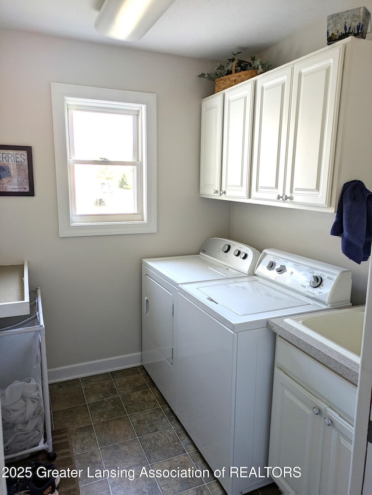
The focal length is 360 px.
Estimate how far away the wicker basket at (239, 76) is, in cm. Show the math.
Endpoints: (214, 89), (258, 70)
Physical size ~ 33.0 cm
Size in the image = sqrt((258 - 214)**2 + (89 - 70)**2) = 48 px
Distance from the camera = focal length * physical size / size in the image = 360 * 33.0 / 48 = 247.5 cm
